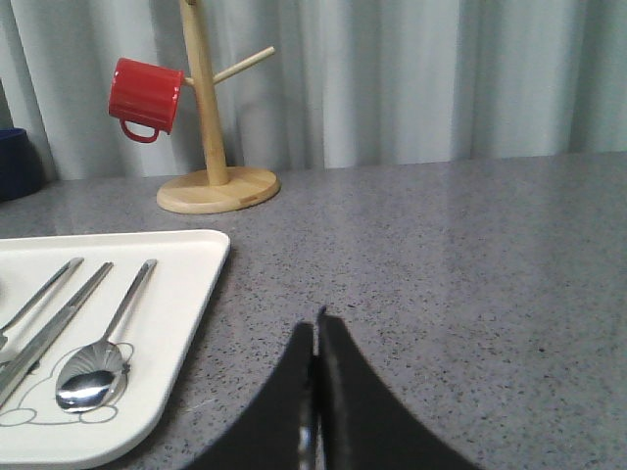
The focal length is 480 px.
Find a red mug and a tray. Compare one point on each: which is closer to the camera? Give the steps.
Red mug: at (144, 88), depth ≈ 50.8 cm
Tray: at (42, 436), depth ≈ 25.7 cm
Compare the depths: 25.7 < 50.8
Closer: tray
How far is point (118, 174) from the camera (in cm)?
71.6
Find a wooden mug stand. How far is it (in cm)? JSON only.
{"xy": [220, 188], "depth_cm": 58.7}
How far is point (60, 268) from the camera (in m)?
0.44
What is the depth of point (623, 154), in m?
0.65
